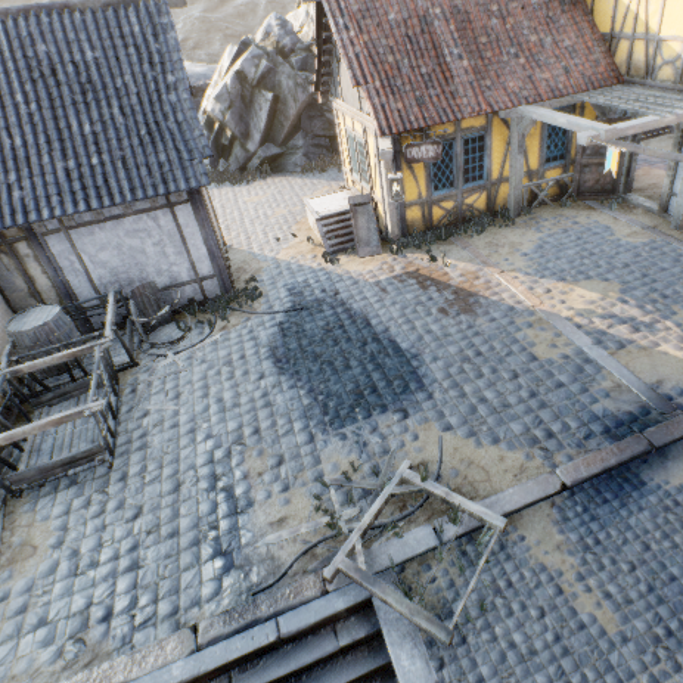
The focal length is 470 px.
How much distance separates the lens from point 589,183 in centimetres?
1203

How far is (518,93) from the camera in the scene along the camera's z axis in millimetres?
10304

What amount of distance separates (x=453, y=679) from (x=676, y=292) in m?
7.86

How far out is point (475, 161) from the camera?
1125 cm

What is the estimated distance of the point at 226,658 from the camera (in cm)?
541

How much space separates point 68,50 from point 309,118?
10.6 meters

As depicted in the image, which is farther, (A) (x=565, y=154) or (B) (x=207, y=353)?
(A) (x=565, y=154)

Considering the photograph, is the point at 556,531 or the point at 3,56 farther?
the point at 3,56

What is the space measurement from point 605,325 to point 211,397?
7217mm

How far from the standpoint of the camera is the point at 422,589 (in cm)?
539

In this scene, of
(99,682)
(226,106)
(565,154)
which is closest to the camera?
(99,682)

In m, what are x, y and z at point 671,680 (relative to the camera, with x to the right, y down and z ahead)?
(3.10, 3.13, 4.52)

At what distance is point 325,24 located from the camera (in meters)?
10.9

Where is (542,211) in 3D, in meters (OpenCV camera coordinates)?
(5.52, -3.58, 12.22)

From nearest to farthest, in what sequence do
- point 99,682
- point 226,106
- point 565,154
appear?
point 99,682 → point 565,154 → point 226,106

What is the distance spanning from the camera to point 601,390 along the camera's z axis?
7208mm

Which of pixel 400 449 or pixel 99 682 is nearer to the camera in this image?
pixel 99 682

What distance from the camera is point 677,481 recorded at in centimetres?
591

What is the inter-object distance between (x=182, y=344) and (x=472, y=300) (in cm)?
607

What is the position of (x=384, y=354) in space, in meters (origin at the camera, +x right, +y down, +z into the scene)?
(0.82, 0.20, 8.74)

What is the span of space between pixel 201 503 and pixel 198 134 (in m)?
6.40

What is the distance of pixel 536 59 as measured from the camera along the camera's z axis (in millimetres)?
10558

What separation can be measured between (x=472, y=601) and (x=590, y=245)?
846 cm
